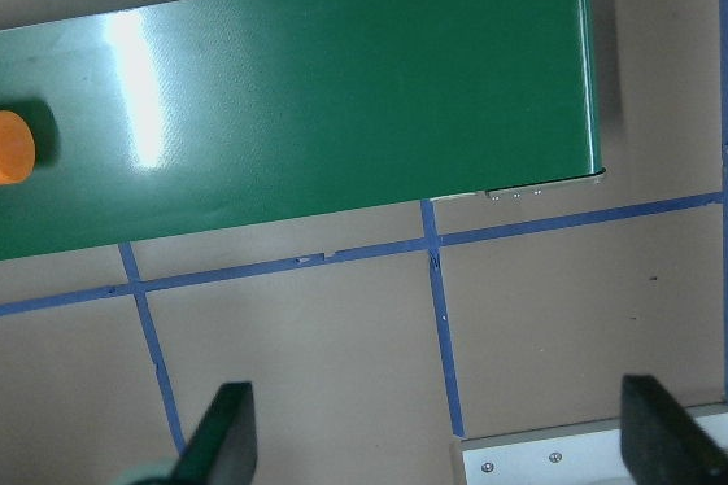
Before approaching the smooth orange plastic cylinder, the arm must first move 24.9 cm to the left and 5.8 cm up.
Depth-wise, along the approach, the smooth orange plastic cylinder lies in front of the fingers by 21.4 cm.
